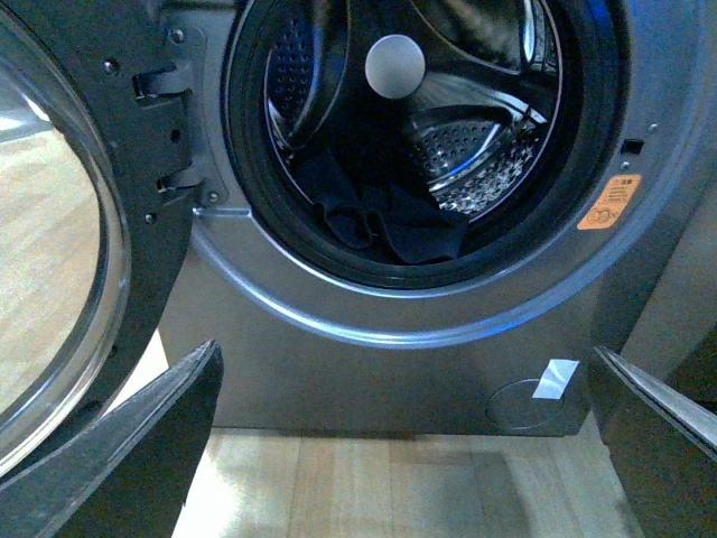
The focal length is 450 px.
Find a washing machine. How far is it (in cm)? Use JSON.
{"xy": [370, 254], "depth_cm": 55.6}
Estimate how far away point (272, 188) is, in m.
0.477
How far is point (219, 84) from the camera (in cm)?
36.9
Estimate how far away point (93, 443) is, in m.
0.068
